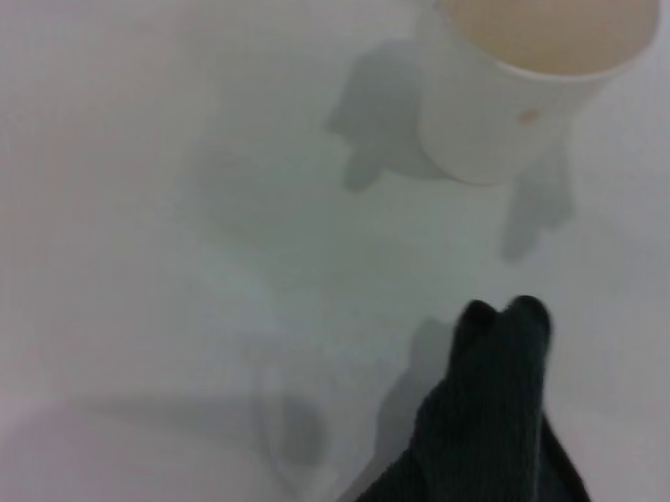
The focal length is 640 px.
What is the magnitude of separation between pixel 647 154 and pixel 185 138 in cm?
19.8

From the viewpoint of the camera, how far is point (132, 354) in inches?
9.15

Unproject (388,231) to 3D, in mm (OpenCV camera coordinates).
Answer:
(25, -9, 258)

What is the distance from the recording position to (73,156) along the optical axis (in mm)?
260

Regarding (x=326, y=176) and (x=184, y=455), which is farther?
(x=326, y=176)

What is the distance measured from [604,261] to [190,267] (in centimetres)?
16.5

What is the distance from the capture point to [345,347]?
23.9 centimetres

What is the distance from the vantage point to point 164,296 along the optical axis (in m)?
0.241

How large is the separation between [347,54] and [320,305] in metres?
0.119

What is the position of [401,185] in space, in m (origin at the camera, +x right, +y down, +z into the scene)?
(0.031, -0.028, 0.266)

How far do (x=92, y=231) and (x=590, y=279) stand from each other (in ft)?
0.646

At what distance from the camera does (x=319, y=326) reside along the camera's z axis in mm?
241

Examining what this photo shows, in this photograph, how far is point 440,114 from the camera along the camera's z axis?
0.237 m

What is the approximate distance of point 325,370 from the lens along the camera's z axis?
23.5 cm

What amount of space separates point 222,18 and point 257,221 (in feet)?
0.335

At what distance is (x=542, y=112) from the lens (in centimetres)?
20.5

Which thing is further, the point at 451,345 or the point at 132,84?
the point at 132,84

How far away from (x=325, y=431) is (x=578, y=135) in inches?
6.62

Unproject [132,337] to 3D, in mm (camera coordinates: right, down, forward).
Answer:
(-72, 31, 235)

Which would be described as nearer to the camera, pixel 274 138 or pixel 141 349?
pixel 141 349

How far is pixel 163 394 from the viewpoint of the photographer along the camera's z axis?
0.228 meters
